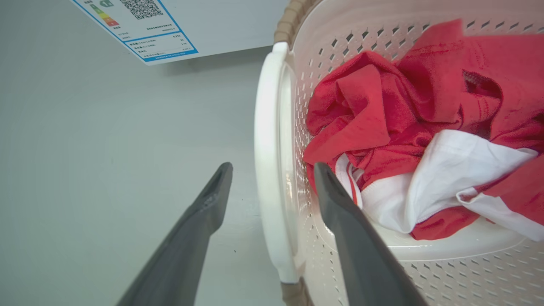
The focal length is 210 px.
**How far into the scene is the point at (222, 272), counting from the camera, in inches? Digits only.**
9.7

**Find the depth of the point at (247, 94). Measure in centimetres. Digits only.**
27.7

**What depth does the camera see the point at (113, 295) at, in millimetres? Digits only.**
258

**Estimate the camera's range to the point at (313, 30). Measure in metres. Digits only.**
0.138

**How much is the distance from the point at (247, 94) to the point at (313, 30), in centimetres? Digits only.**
15.3

